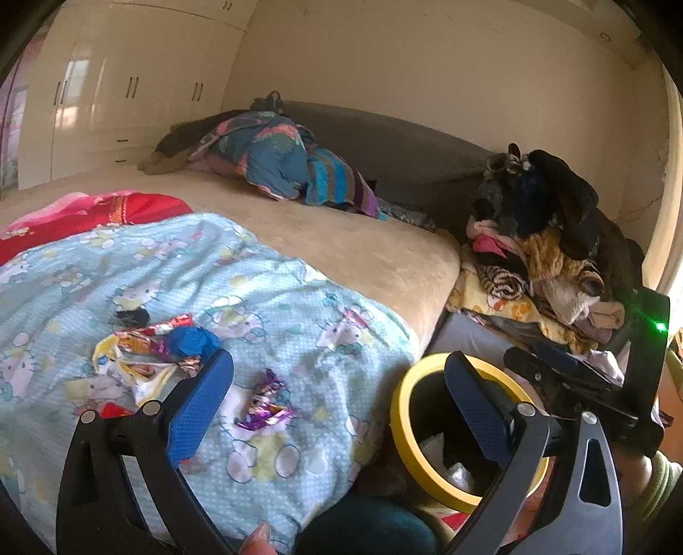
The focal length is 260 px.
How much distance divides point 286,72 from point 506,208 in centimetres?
229.5

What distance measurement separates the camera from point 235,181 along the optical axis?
125.1 cm

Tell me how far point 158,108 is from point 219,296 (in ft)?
8.977

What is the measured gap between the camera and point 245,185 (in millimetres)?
1221

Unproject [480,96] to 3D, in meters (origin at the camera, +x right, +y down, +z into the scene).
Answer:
(0.963, -1.262, 1.270)

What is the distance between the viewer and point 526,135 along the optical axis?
1206 mm

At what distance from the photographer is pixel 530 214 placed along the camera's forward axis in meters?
0.807

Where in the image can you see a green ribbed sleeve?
[660, 478]

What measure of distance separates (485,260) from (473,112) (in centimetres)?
115.5

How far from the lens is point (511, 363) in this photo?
161mm

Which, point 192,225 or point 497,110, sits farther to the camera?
point 497,110

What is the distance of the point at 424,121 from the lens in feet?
4.991

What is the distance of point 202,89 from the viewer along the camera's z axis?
2.008m

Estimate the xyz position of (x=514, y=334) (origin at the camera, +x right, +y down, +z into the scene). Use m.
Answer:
(0.731, 0.227, 0.904)

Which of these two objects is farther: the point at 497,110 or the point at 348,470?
the point at 497,110

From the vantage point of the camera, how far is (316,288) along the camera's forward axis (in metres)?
0.460

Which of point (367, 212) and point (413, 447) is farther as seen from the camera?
point (367, 212)

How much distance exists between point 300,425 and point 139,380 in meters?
0.179
